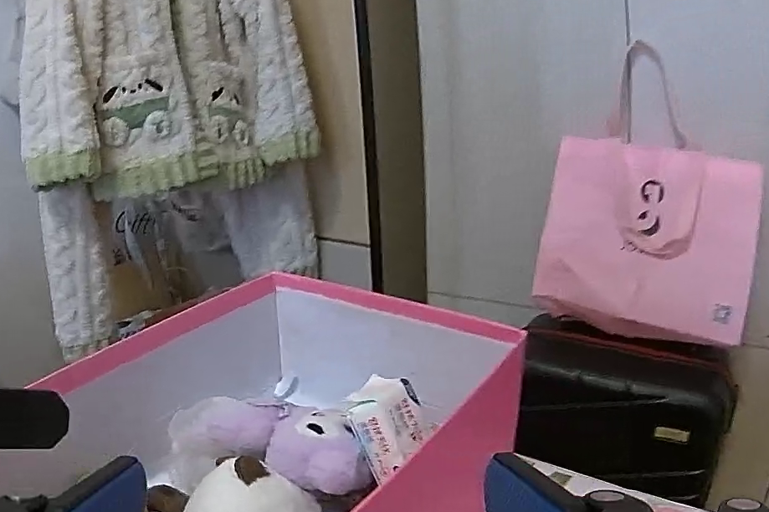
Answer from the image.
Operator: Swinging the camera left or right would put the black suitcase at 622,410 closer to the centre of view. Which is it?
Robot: right
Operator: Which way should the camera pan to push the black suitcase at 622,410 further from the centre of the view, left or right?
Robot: left
